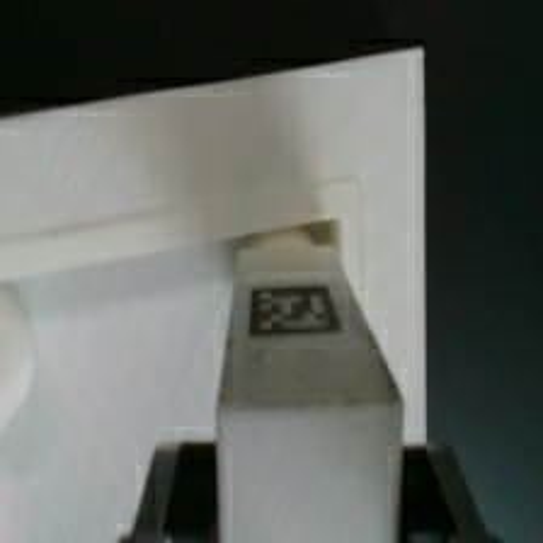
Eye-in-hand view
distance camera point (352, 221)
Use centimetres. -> 12.4 cm from the camera.
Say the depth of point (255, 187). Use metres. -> Point (255, 187) sits about 0.120 m away.
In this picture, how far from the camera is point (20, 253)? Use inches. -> About 4.7 in from the camera.
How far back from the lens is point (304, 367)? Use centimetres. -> The camera is 7.1 cm from point (304, 367).
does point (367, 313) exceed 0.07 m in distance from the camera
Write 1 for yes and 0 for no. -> 1
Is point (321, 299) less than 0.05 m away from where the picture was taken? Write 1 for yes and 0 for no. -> 0
